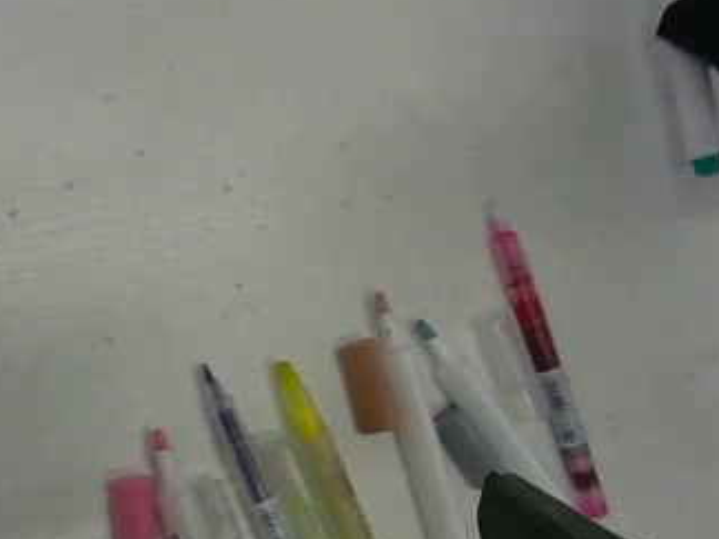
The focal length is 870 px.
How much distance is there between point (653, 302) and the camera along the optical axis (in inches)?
13.90

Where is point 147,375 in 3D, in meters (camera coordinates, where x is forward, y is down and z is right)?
(0.255, 0.032, -0.064)

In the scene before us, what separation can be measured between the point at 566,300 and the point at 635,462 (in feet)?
0.228

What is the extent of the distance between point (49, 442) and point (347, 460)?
0.315ft

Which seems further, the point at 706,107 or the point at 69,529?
the point at 706,107

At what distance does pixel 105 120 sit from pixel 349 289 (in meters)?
0.095

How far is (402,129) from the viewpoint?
0.308m

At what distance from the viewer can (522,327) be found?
31.9cm

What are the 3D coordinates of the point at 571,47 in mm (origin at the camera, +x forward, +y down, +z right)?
(349, -85, 81)

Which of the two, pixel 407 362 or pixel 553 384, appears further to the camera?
pixel 553 384

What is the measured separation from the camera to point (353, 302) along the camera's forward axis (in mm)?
291

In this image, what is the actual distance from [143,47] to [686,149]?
222 millimetres

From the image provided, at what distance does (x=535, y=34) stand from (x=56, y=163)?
18.8 centimetres

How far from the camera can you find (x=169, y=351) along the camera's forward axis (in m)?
0.259

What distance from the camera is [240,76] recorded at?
28.2 centimetres

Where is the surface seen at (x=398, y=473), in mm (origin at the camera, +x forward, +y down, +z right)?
(290, 69, 13)

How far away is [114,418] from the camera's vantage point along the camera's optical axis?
248 mm

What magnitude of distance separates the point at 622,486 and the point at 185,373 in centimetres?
17.8

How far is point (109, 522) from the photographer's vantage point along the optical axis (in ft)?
0.798

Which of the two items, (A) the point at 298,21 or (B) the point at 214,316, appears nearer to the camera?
(B) the point at 214,316

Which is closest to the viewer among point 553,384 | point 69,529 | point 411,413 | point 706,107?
point 69,529

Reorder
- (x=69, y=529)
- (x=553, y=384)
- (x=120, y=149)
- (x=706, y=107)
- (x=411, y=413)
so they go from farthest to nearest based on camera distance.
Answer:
(x=706, y=107) → (x=553, y=384) → (x=411, y=413) → (x=120, y=149) → (x=69, y=529)

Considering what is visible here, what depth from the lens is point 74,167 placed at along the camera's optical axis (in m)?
0.253
